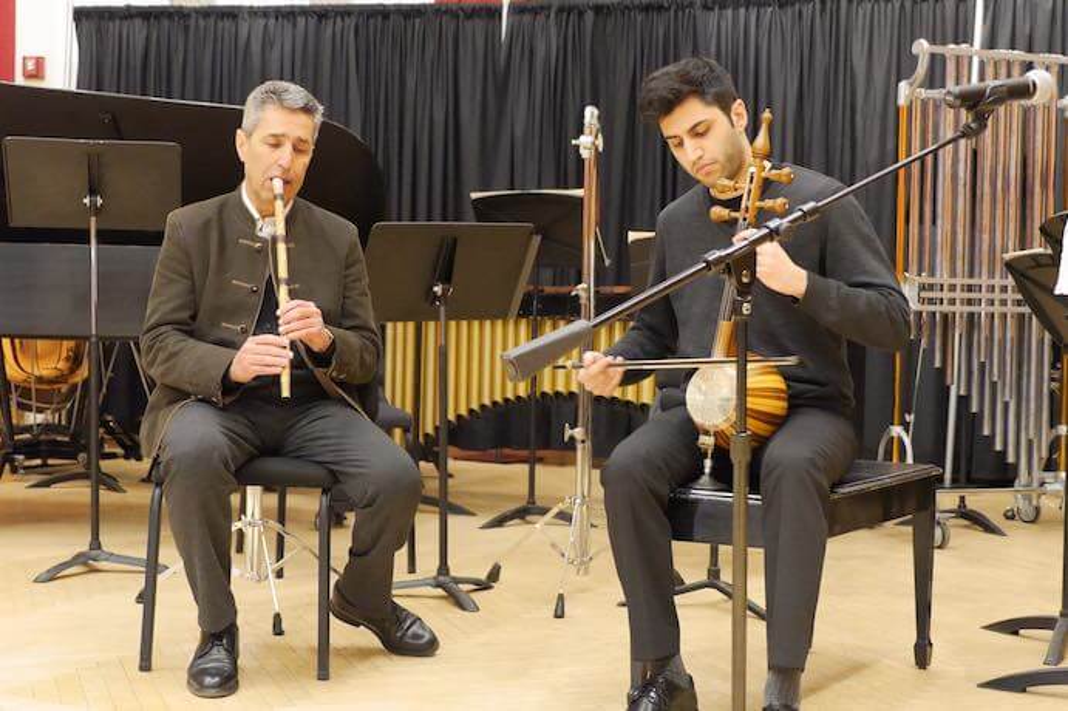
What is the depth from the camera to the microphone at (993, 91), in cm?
265.8
